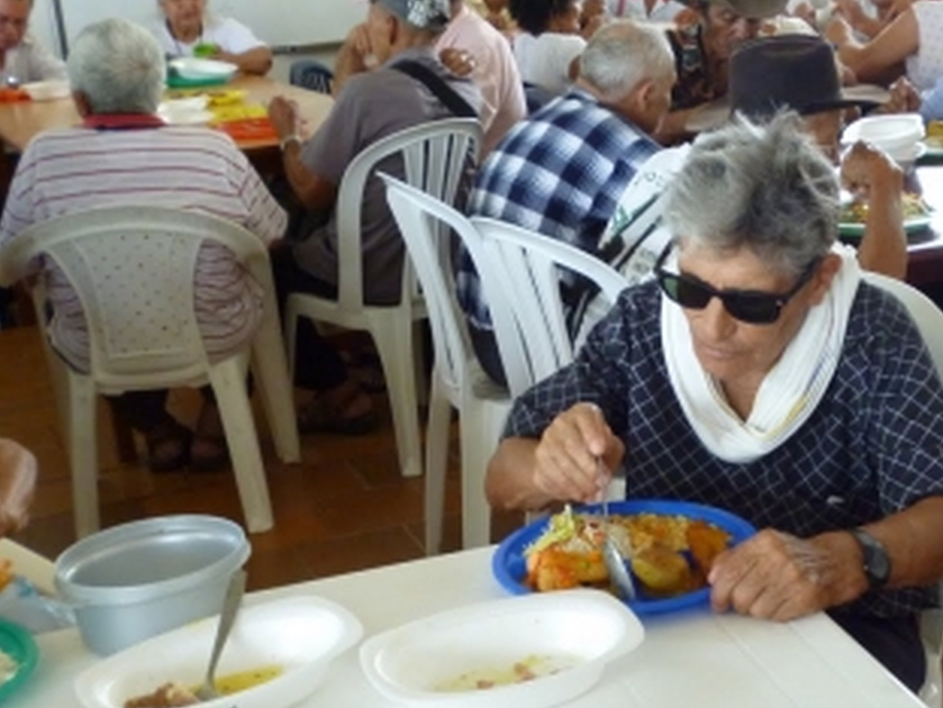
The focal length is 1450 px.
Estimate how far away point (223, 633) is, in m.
1.55
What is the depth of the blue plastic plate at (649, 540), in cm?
182.9
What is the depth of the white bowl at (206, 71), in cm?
628.1
